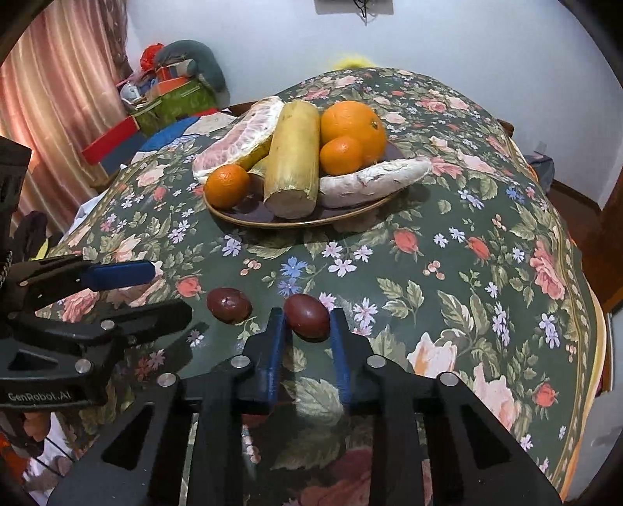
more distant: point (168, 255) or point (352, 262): point (168, 255)
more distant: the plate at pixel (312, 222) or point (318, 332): the plate at pixel (312, 222)
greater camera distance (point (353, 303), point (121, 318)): point (353, 303)
